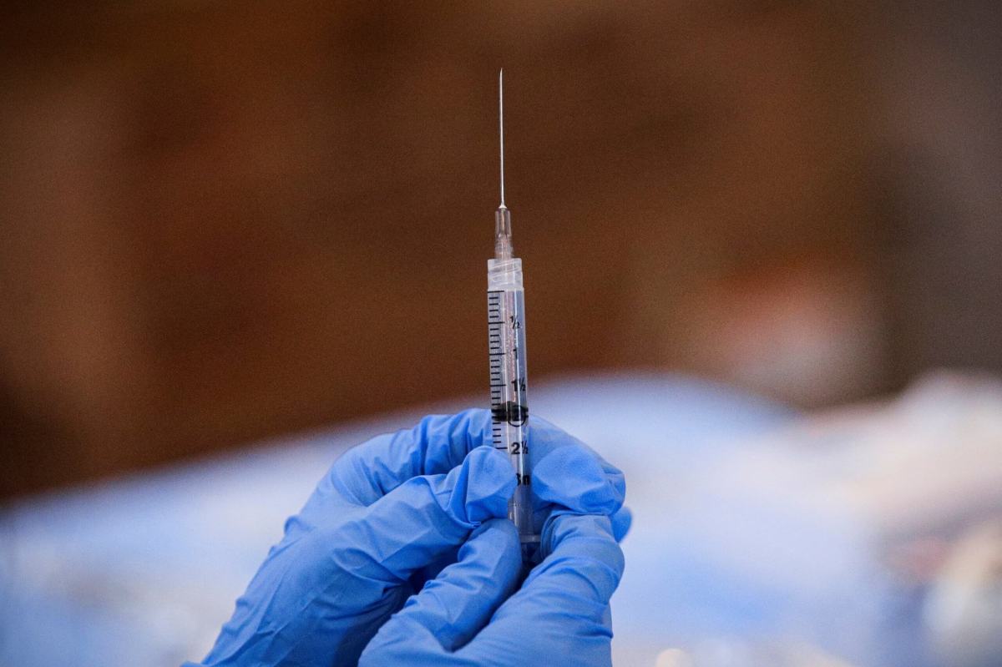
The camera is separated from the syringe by 27 centimeters.
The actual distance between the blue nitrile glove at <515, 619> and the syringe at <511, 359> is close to 7 centimeters.
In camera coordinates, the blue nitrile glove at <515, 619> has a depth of 24 centimeters.
